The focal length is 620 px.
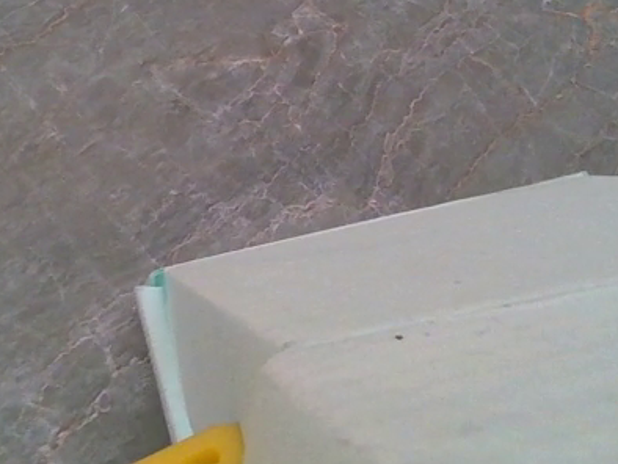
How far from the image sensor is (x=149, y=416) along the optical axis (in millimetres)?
201

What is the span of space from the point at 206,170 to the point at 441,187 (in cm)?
9.6

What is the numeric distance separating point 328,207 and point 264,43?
74 mm

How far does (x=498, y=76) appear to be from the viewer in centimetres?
27.9

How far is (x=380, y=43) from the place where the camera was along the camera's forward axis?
0.876 ft

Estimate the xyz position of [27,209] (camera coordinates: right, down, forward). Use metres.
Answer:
(-0.098, -0.008, 0.207)

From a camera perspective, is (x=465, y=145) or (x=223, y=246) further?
(x=465, y=145)

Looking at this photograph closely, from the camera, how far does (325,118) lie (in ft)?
0.819

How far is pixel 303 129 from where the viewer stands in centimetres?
24.5

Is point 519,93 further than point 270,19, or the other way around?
point 519,93

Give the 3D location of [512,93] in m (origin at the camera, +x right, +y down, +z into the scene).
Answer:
(0.089, -0.061, 0.279)

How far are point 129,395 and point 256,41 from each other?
147mm

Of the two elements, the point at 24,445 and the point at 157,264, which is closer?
the point at 24,445

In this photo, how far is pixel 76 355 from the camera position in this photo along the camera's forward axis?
199 millimetres

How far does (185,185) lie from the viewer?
22.5 cm

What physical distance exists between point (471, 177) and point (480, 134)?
21 millimetres

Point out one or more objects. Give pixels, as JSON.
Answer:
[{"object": "folded card wall", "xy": [487, 339]}]

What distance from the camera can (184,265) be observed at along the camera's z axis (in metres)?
0.210
